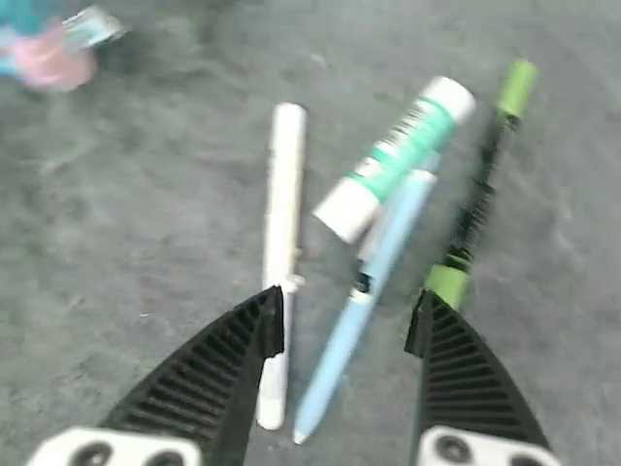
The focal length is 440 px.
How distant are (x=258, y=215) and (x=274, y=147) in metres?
0.031

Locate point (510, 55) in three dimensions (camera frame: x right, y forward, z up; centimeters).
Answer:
(8.8, 20.4, 8.2)

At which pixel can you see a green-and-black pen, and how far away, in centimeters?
[480, 204], 19.9 centimeters

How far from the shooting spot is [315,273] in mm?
199

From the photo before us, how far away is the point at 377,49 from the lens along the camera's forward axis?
0.196 meters

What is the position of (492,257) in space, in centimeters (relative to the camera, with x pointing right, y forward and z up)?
(8.2, 20.8, -1.2)

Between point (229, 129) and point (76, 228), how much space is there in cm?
7.7

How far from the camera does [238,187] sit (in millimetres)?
193

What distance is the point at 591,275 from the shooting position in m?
0.214

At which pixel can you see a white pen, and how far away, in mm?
(282, 243), 189 mm

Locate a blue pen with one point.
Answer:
(374,272)

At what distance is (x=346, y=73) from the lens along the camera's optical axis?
0.195 meters

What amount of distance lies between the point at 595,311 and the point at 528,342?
0.123 ft

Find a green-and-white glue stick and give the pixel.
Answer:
[398,156]

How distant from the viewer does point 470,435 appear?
0.249 ft

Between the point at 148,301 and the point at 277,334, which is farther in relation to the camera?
the point at 148,301

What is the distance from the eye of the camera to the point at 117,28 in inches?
7.18

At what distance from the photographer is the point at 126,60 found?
18.4 centimetres

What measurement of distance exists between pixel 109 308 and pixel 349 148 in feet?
0.416

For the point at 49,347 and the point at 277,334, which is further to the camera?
the point at 49,347

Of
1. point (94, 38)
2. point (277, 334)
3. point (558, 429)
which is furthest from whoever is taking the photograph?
point (558, 429)
